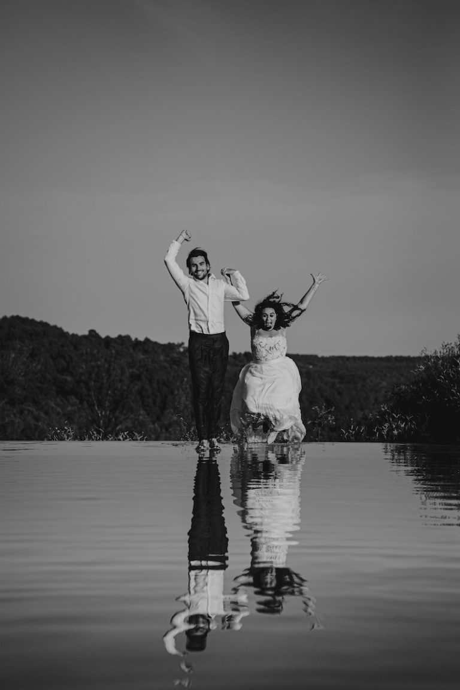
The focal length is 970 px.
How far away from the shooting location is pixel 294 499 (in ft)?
20.1

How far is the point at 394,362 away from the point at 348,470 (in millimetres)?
57246

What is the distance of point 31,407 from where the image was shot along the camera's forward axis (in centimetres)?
3891

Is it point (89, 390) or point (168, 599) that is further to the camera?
point (89, 390)

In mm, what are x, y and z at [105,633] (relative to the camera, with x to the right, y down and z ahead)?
(-338, 781, 2623)

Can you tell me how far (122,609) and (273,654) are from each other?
0.69 metres

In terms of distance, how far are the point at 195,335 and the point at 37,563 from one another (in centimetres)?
817

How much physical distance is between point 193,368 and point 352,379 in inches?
1338

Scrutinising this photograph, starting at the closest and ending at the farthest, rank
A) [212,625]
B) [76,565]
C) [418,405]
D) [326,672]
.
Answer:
[326,672]
[212,625]
[76,565]
[418,405]

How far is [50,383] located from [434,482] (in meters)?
36.6

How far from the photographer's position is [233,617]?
276 cm

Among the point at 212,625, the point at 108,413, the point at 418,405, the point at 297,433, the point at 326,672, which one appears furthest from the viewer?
the point at 108,413

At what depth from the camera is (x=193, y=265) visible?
466 inches

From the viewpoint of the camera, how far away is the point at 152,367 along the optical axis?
38656 millimetres

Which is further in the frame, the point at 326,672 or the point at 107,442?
the point at 107,442

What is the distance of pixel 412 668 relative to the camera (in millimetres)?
2287

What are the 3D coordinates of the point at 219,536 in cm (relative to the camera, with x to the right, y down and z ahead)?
(-5, 88, 445)

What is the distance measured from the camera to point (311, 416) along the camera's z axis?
35.0 m

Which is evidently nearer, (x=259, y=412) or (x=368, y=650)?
(x=368, y=650)

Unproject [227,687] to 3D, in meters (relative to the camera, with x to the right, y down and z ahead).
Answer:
(0.00, 0.75, 2.13)

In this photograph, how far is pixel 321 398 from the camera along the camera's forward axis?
3591 cm

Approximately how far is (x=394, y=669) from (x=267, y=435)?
471 inches

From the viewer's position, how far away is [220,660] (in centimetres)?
232
